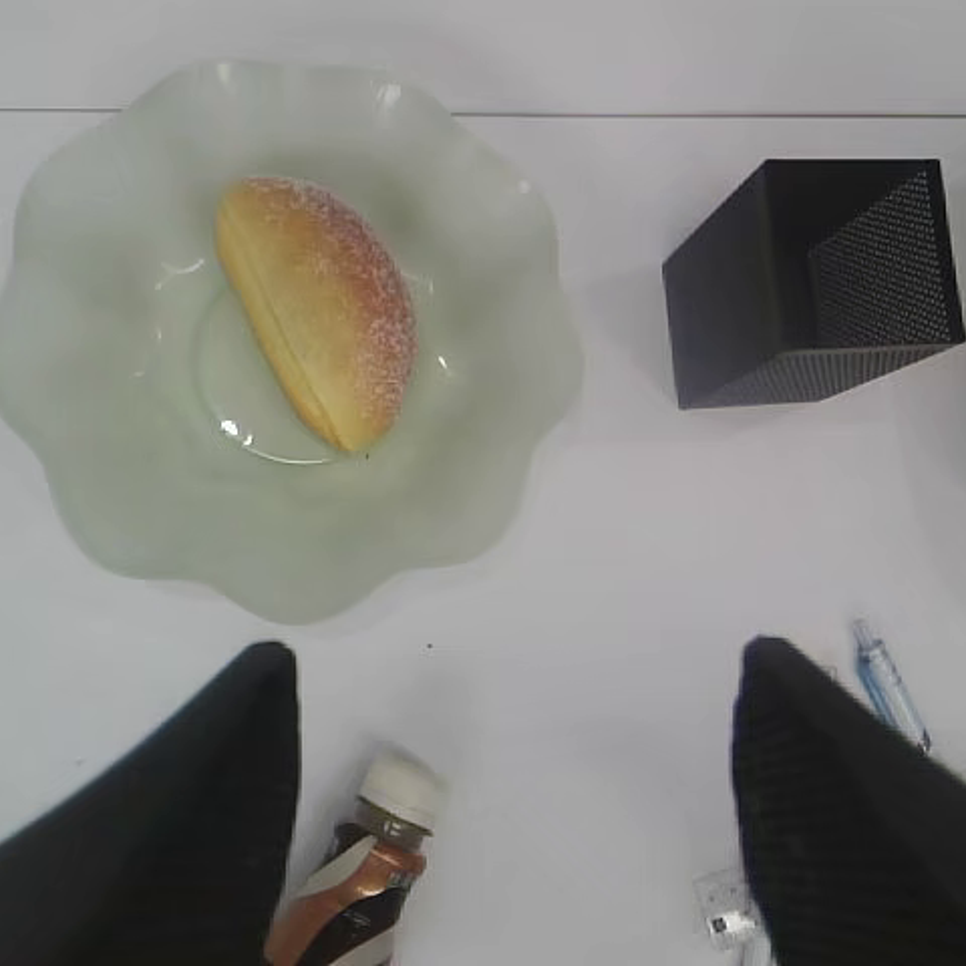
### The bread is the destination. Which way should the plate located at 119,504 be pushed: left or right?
Right

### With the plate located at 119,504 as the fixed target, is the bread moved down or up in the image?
Down

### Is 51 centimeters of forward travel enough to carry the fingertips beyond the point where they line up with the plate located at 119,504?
Yes

